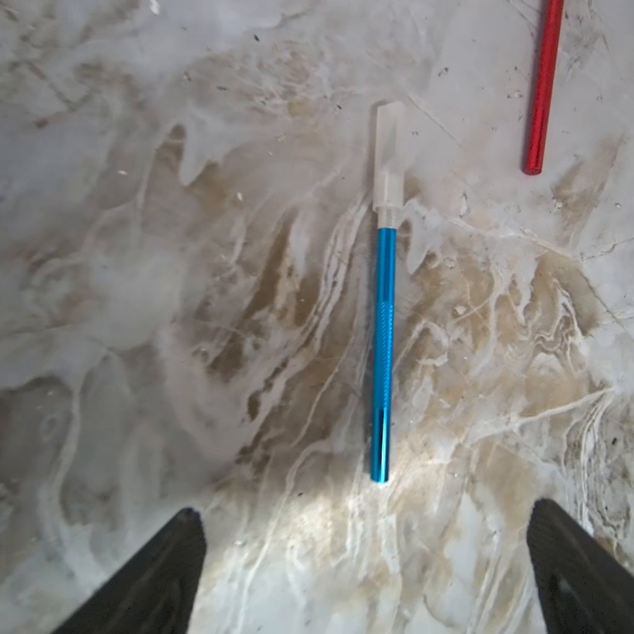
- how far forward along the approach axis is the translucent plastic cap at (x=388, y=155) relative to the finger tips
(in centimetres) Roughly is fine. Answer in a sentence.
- Projected onto the approach axis, the distance from the fingertips to the translucent plastic cap at (x=388, y=155) comes to 11 cm.
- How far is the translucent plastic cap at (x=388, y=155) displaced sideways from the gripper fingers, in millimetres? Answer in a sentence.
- For the fingers to line up with the translucent plastic cap at (x=388, y=155), the hand should shift 12 mm to the right.
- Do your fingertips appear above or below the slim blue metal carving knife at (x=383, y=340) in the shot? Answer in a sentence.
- The fingertips appear below the slim blue metal carving knife at (x=383, y=340) in the shot.
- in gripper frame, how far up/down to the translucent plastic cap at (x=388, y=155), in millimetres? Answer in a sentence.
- The up/down offset of the translucent plastic cap at (x=388, y=155) from the tool axis, in gripper coordinates, is 71 mm up.
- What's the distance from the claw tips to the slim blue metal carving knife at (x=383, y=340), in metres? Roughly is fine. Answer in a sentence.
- The straight-line distance between the gripper tips and the slim blue metal carving knife at (x=383, y=340) is 0.07 m.
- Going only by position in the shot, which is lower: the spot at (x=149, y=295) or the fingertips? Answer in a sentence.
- In the shot, the fingertips appear lower than the spot at (x=149, y=295).
